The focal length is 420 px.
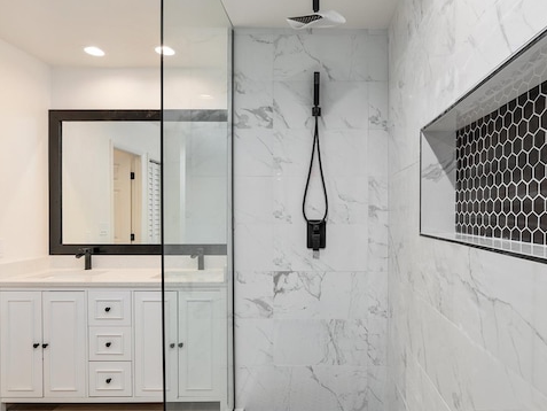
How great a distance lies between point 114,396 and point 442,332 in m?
2.37

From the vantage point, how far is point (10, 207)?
3.24 m

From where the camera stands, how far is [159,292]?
293cm

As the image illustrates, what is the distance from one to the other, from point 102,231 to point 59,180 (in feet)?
1.75

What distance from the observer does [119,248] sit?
343cm

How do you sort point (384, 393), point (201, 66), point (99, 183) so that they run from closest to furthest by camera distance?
point (201, 66) < point (384, 393) < point (99, 183)

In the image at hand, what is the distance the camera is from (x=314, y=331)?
8.65 feet

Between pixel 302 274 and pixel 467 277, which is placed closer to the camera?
pixel 467 277

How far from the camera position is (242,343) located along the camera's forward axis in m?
2.68

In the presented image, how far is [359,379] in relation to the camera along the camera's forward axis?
2606mm

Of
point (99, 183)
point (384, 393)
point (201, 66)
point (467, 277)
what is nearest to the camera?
point (467, 277)

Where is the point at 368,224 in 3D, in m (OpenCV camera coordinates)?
(0.61, 0.12, 2.63)

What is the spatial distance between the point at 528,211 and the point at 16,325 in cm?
314

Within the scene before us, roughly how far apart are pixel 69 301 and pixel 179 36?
2.06 m

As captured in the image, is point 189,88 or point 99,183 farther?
point 99,183

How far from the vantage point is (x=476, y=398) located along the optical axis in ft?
3.83

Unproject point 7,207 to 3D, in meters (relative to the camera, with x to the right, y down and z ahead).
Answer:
(-1.90, 0.02, 3.21)

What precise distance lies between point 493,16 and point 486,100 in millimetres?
287

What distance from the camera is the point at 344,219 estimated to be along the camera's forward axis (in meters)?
2.65

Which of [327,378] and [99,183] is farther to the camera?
[99,183]

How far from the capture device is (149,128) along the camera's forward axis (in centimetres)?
346

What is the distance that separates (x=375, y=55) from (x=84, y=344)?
2.71 meters

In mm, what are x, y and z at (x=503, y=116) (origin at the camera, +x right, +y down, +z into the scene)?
(740, -286, 1301)
